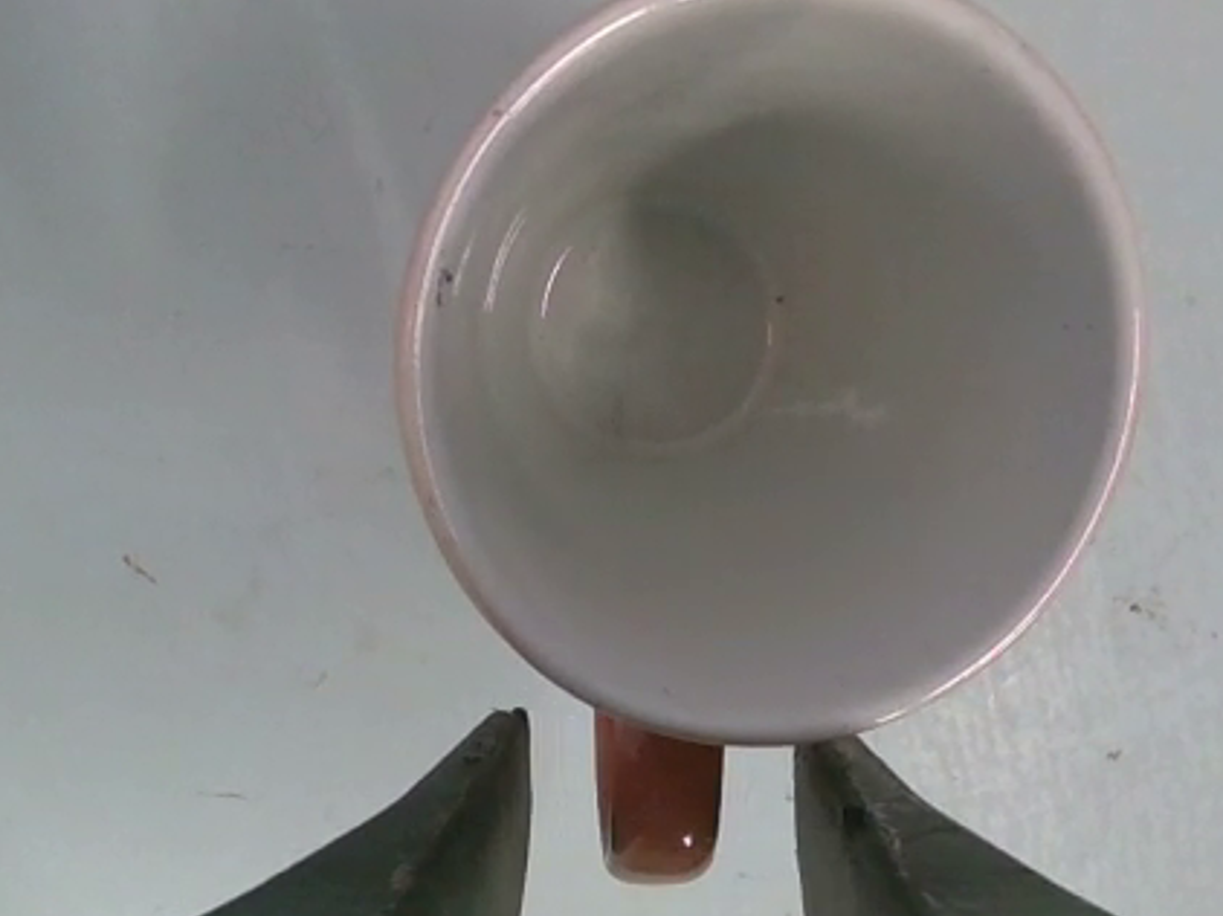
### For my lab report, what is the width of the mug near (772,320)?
Roughly 68 millimetres.

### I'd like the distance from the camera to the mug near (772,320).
180 millimetres, roughly.

